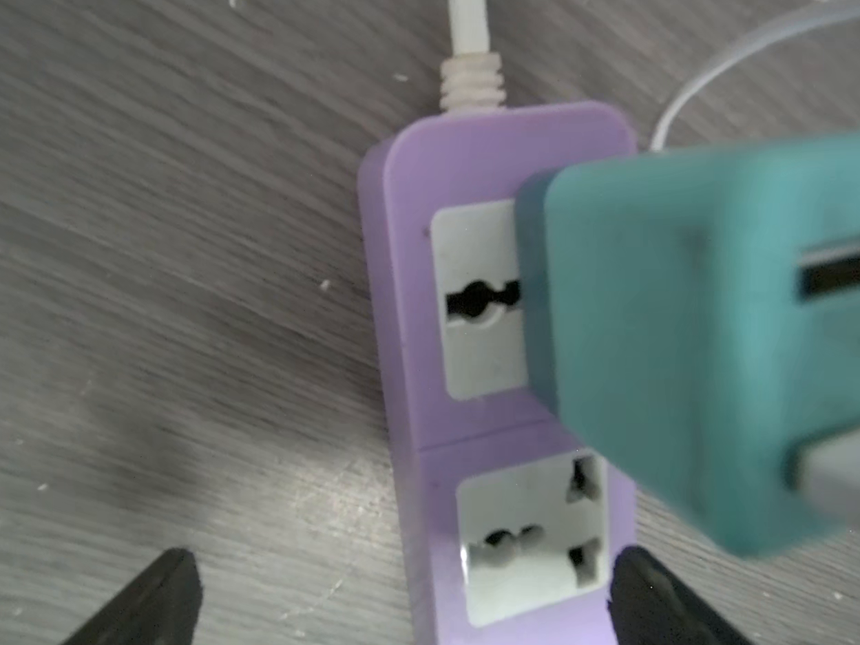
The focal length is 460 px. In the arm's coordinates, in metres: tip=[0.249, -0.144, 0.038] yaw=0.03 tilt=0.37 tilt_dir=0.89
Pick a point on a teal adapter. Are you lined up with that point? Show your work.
Teal adapter: pixel (735, 276)
Going straight down, the gripper lands at: (372, 507)
Gap right in the image ≈ 0.020 m
Gap up in the image ≈ 0.062 m
Image right, in the arm's axes = (cos(yaw), sin(yaw)) = (cos(0.03), sin(0.03)) = (1.000, 0.030)
Image up, in the arm's axes = (-sin(yaw), cos(yaw)) = (-0.030, 1.000)
Move = gap right × image right + gap up × image up = 0.020 × (1.000, 0.030) + 0.062 × (-0.030, 1.000) = (0.018, 0.063) m
New position = tip + move = (0.249, -0.144) + (0.018, 0.063) = (0.267, -0.081) m
Length of the move = √(0.018² + 0.063²) = 0.066 m
Lined up (within 0.02 m)? 0.066 ≥ 0.02, so no
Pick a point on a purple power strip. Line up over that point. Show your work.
Purple power strip: pixel (454, 162)
Going straight down, the gripper lands at: (372, 507)
Gap right in the image ≈ 0.009 m
Gap up in the image ≈ 0.077 m
Image right, in the arm's axes = (cos(yaw), sin(yaw)) = (cos(0.03), sin(0.03)) = (1.000, 0.030)
Image up, in the arm's axes = (-sin(yaw), cos(yaw)) = (-0.030, 1.000)
Move = gap right × image right + gap up × image up = 0.009 × (1.000, 0.030) + 0.077 × (-0.030, 1.000) = (0.007, 0.077) m
New position = tip + move = (0.249, -0.144) + (0.007, 0.077) = (0.256, -0.067) m
Length of the move = √(0.007² + 0.077²) = 0.077 m
Lined up already (within 0.02 m)? 0.077 ≥ 0.02, so no
